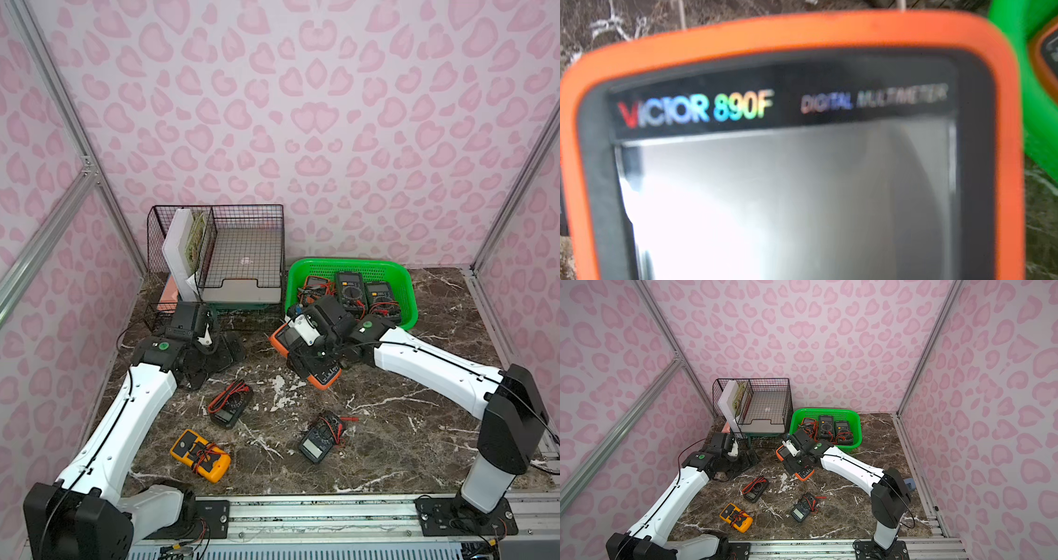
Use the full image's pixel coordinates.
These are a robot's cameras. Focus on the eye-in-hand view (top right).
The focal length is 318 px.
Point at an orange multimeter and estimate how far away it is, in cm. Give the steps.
Pixel: (790, 209)
Opposite edges: (571, 237), (1024, 237)
Span in the image = 1024 − 571 = 453 px
Real span ≈ 8.1 cm
Depth = focal length × real span / span in the image = 318 × 8.1 / 453 = 5.7 cm
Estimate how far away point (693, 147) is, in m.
0.056
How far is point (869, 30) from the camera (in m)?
0.053
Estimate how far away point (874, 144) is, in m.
0.055
